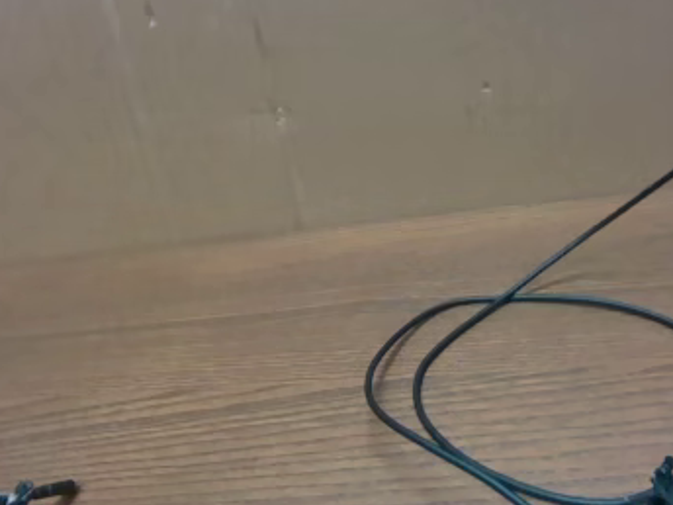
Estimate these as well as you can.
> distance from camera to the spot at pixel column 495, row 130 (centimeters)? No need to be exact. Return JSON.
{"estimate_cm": 58}
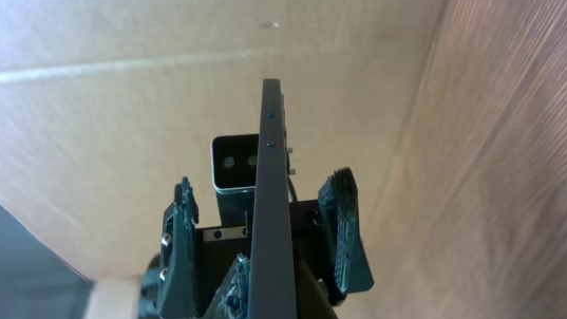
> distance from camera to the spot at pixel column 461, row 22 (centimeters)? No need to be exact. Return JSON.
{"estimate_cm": 41}
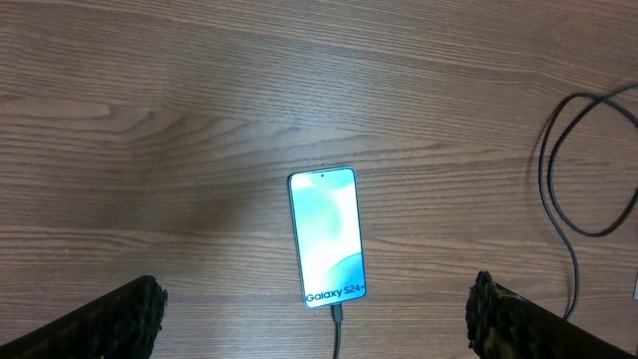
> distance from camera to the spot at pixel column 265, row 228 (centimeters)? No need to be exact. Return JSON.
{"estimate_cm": 36}
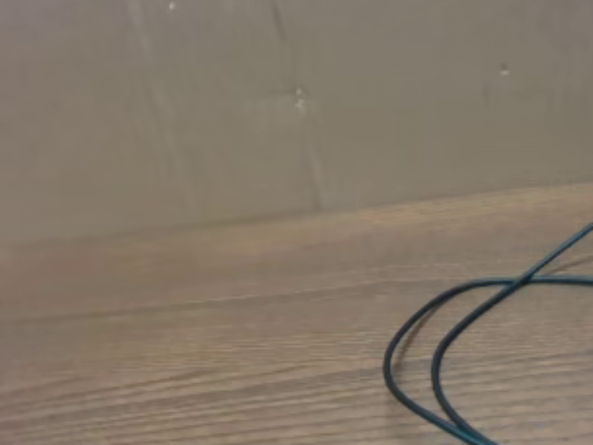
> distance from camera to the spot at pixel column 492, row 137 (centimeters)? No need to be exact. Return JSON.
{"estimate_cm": 58}
